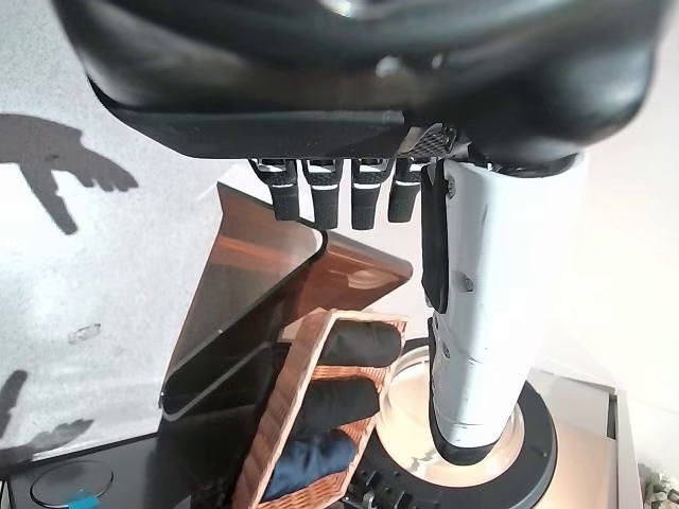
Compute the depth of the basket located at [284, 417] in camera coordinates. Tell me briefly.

About 40.8 centimetres from the camera.

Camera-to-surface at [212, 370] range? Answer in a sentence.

It's about 52.5 centimetres away.

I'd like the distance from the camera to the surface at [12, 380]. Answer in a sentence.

I'd estimate 43.8 centimetres.

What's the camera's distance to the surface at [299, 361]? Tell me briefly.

About 42.0 centimetres.

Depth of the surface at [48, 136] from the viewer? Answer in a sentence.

I'd estimate 45.6 centimetres.

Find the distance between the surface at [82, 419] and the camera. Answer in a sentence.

Its depth is about 49.6 centimetres.

